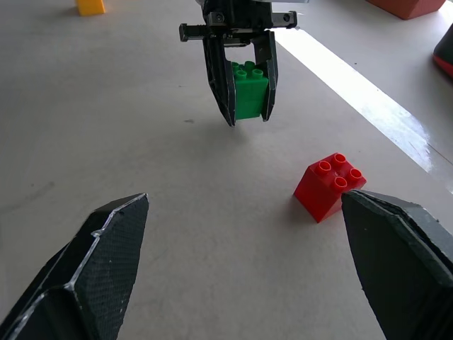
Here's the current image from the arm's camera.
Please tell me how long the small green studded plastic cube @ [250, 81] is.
about 5 cm
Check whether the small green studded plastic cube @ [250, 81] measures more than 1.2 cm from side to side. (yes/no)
yes
